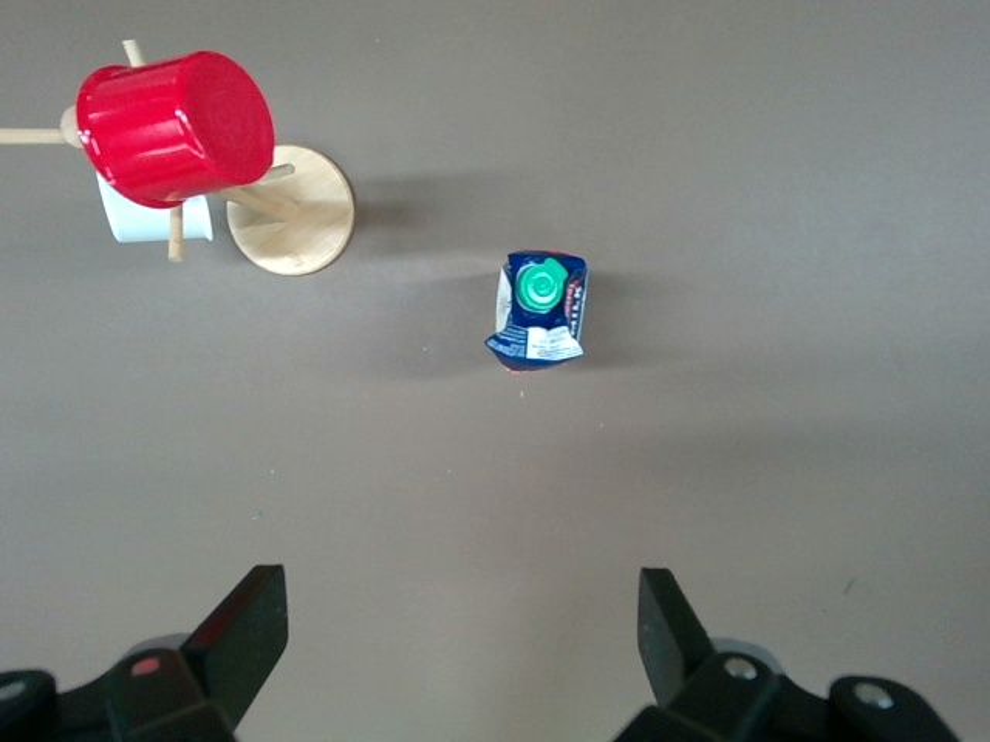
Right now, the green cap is 27.4 centimetres from the gripper tips.
